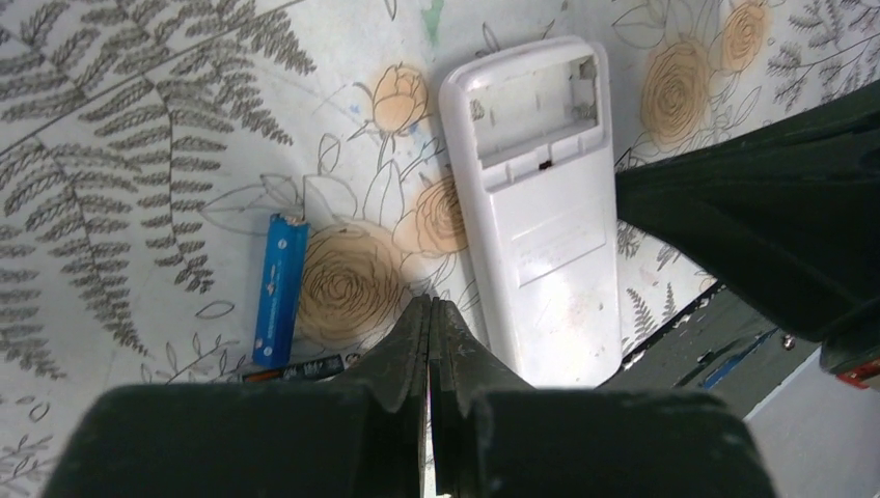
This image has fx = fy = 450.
### How much does the blue battery at <289, 228> measure along its longest side?
[A] 70 mm
[B] 43 mm
B

### The white plastic oblong remote control at <523, 99> is how far from the blue battery at <289, 228>?
[A] 159 mm
[B] 41 mm
[C] 80 mm
C

### Determine whether the blue battery at <289, 228> or the white plastic oblong remote control at <523, 99> is closer to the camera.
[A] the white plastic oblong remote control
[B] the blue battery
B

